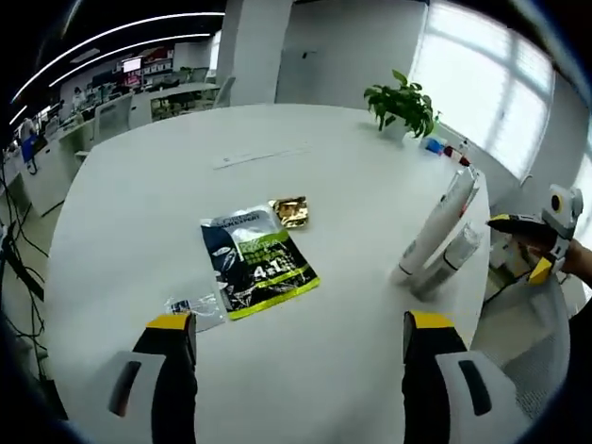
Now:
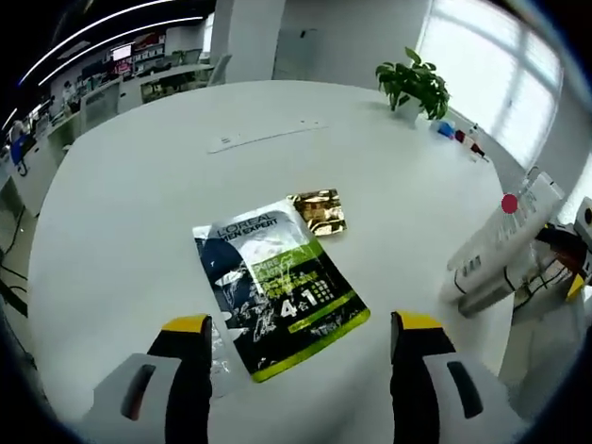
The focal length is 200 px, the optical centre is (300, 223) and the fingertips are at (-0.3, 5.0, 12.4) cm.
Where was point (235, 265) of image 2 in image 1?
[227, 243]
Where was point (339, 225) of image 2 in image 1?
[303, 221]
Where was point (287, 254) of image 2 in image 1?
[263, 238]
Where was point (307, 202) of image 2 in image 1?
[282, 205]
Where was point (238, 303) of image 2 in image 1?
[226, 266]
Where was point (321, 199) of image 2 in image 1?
[292, 203]
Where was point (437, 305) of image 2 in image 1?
[388, 287]
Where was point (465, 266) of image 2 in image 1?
[406, 250]
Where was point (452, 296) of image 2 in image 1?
[399, 278]
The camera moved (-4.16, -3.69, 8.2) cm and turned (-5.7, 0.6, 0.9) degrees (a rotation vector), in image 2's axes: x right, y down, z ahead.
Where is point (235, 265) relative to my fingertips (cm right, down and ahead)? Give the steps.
Same point in image 1: (227, 243)
Lens distortion: small
Corrected for the turn = (227, 243) rotated by (5.7, -0.6, -0.9) degrees = (225, 224)
Shift in y = 224 − 265 = -41 px
Pixels from centre = 224 − 223 = 1 px
Depth = (focal length × move down − pixels from centre × move ahead) ÷ shift = (200 × (-3.69) − 1 × 8.2) ÷ (-41) = (-738 − 8.2) ÷ (-41) = -746.2 ÷ (-41) = 18.2 cm
Right of the camera ≈ -6.3 cm
Down from the camera ≈ 4.0 cm
From the fingertips = (right, down, depth) − fingertips = (-6.3, 4.0, 18.2) − (-0.3, 5.0, 12.4) = (-6.0, -1.0, 5.8) cm
Between the fingers? no
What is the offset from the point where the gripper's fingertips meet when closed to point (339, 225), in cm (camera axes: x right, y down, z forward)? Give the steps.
Same point in image 1: (303, 221)
Lens distortion: small
Corrected for the turn = (303, 221) rotated by (5.7, -0.6, -0.9) degrees = (301, 201)
Shift in x = 301 − 339 = -38 px
Pixels from centre = 301 − 300 = 1 px
Depth = (focal length × move right − pixels from centre × move ahead) ÷ shift = (200 × (-4.16) − 1 × 8.2) ÷ (-38) = (-832 − 8.2) ÷ (-38) = -840.2 ÷ (-38) = 22.1 cm
Right of the camera ≈ 4.5 cm
Down from the camera ≈ 0.2 cm
From the fingertips = (right, down, depth) − fingertips = (4.5, 0.2, 22.1) − (-0.3, 5.0, 12.4) = (4.8, -4.8, 9.7) cm
Between the fingers? no
